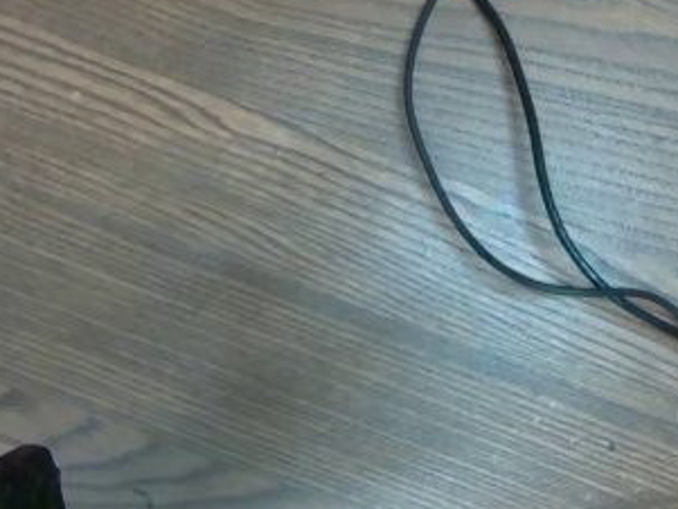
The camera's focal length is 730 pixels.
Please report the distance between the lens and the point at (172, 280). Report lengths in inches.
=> 14.1 in
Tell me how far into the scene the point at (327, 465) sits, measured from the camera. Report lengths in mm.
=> 355 mm
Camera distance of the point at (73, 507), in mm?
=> 359 mm
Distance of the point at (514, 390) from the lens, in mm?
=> 353 mm
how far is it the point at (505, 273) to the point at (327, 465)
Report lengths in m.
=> 0.125 m
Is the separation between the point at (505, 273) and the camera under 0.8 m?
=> yes
